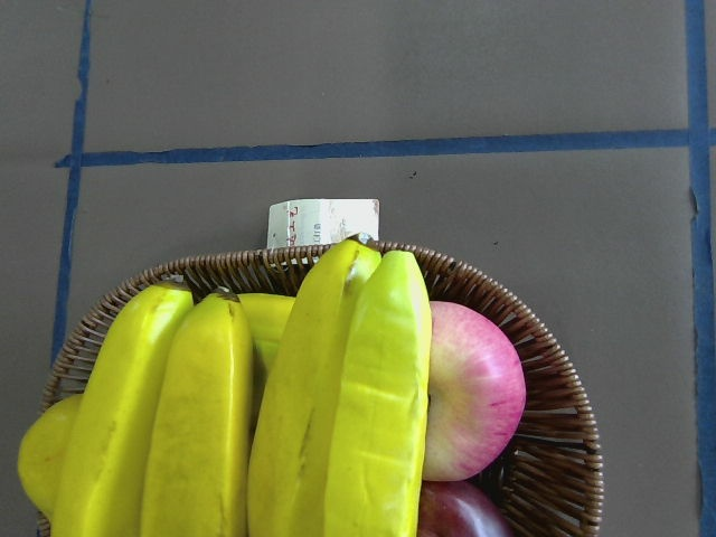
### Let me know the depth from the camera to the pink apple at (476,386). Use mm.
Roughly 219 mm.

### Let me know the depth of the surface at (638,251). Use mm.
Roughly 290 mm.

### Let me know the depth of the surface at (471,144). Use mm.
Roughly 315 mm.

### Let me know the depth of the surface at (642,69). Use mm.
Roughly 299 mm.

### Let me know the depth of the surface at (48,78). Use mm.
Roughly 384 mm.

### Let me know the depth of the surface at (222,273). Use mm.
Roughly 295 mm.

